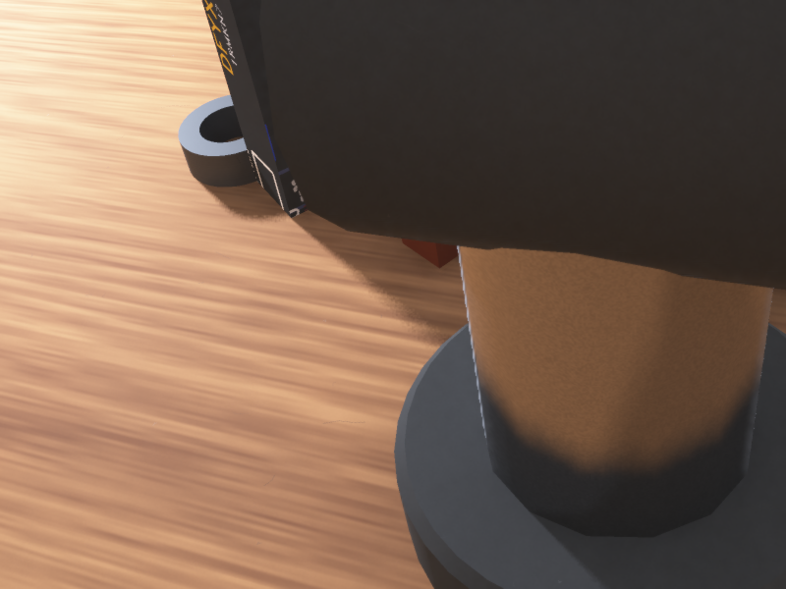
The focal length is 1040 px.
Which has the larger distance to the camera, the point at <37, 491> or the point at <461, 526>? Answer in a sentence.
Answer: Of the point at <37, 491> and the point at <461, 526>, the one farther from the camera is the point at <37, 491>.
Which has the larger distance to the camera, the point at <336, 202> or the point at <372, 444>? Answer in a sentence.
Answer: Of the point at <336, 202> and the point at <372, 444>, the one farther from the camera is the point at <372, 444>.
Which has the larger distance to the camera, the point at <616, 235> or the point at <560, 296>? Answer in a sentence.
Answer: Of the point at <616, 235> and the point at <560, 296>, the one farther from the camera is the point at <560, 296>.
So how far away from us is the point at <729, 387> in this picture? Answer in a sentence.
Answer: The distance between the camera and the point at <729, 387> comes out to 0.265 m.
